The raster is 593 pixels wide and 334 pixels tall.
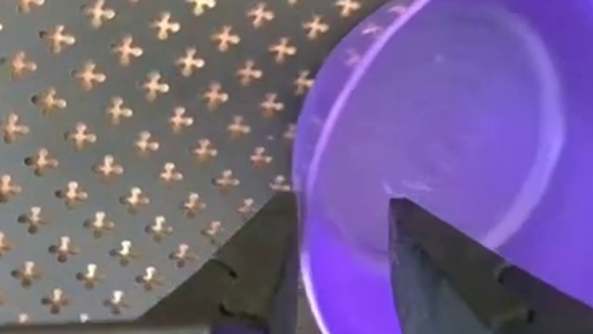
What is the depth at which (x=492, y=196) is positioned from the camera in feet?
0.564

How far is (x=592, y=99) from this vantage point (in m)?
0.154

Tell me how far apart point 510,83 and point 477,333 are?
0.112 meters

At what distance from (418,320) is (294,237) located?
2.5 centimetres

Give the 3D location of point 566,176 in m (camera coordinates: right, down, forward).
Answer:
(0.087, 0.003, 0.167)

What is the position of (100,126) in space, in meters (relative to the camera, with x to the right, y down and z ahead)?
(-0.051, -0.011, 0.136)

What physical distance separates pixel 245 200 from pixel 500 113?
8.4 centimetres

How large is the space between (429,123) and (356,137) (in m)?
0.024

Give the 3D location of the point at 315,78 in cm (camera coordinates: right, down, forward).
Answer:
(0.5, -2.6, 14.9)

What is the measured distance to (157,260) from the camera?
15.5 cm

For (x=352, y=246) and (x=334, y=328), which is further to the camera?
(x=352, y=246)

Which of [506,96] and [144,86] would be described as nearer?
[144,86]

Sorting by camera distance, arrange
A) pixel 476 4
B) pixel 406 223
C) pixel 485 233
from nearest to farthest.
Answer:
pixel 406 223
pixel 476 4
pixel 485 233

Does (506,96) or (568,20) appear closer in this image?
(568,20)

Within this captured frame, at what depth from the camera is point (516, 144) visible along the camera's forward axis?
0.549ft

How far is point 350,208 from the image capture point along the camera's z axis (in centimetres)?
15.9

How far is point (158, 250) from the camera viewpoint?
154mm

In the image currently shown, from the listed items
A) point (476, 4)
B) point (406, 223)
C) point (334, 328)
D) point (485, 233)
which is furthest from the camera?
point (485, 233)

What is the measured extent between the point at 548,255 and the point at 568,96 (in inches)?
2.00

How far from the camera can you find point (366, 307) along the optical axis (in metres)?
0.145

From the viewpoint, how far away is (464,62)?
0.153 metres

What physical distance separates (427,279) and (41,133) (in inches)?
4.03

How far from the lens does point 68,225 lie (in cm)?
14.3
